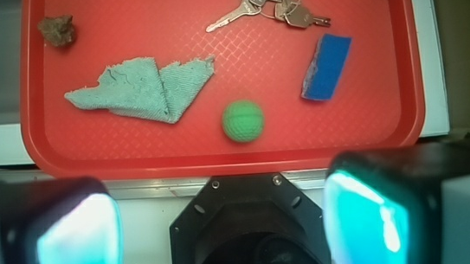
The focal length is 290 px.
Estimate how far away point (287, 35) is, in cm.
30.0
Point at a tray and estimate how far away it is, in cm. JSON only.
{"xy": [177, 160], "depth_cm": 28.6}
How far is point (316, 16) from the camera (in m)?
0.30
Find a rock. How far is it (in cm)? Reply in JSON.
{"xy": [56, 30], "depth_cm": 27.2}
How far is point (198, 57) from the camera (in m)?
0.30
